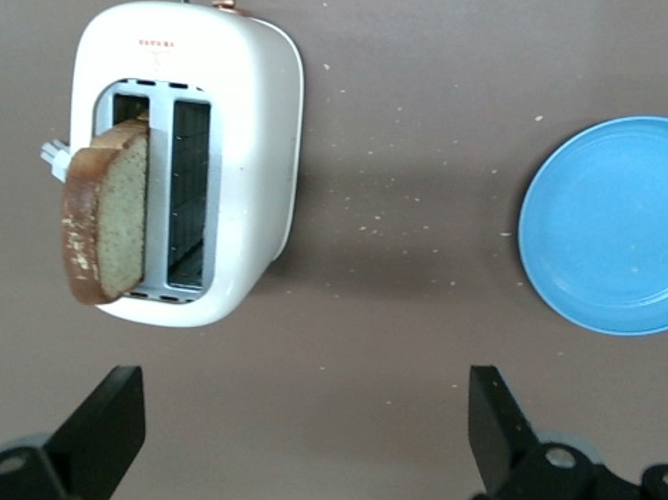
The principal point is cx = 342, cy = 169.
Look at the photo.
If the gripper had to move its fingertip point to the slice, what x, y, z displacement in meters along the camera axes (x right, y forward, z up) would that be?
(-0.125, 0.144, 0.036)
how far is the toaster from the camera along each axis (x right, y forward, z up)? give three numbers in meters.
(-0.081, 0.345, 0.060)
